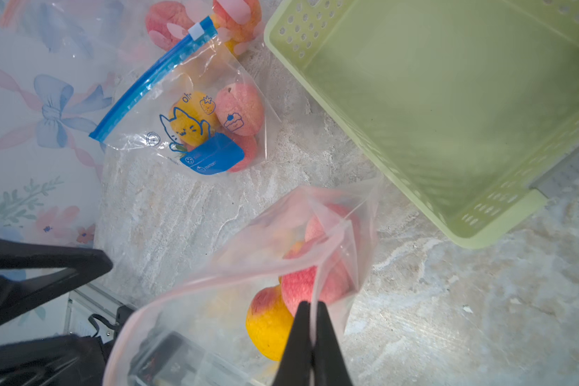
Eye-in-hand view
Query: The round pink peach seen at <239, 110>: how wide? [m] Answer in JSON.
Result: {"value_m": 0.057}
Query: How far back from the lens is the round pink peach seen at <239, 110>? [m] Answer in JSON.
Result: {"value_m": 0.287}
